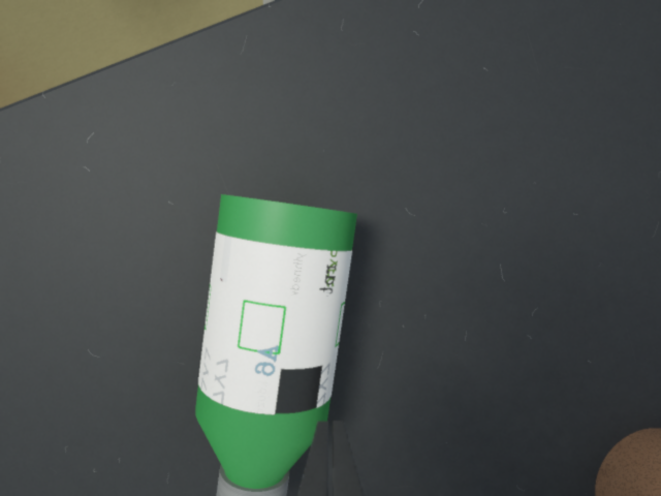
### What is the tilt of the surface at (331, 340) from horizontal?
approximately 54 deg

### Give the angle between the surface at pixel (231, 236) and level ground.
approximately 48 deg

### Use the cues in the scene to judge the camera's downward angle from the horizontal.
approximately 81 deg

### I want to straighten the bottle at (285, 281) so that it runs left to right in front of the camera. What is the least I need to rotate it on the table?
approximately 82 deg

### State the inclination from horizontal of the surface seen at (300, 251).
approximately 9 deg

